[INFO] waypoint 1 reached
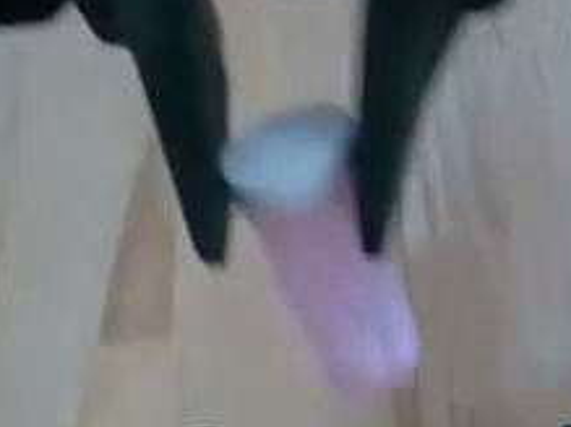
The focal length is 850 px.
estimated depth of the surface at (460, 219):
32.2 cm
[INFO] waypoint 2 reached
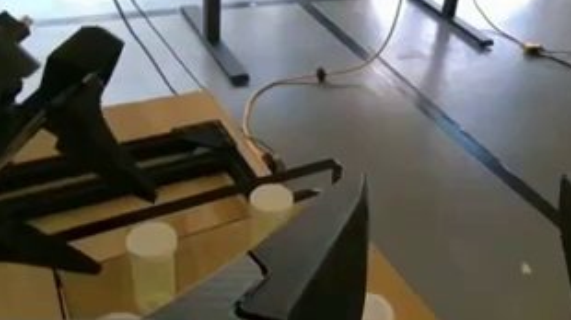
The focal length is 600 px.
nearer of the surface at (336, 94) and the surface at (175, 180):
the surface at (175, 180)
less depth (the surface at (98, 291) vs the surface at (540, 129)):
the surface at (98, 291)
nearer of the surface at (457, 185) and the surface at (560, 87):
the surface at (457, 185)
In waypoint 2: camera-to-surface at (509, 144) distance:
237.4 cm
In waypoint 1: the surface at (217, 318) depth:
32.6 cm
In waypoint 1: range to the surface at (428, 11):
14.5 cm
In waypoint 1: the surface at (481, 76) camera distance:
36.1 cm
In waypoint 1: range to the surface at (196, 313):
33.0 cm
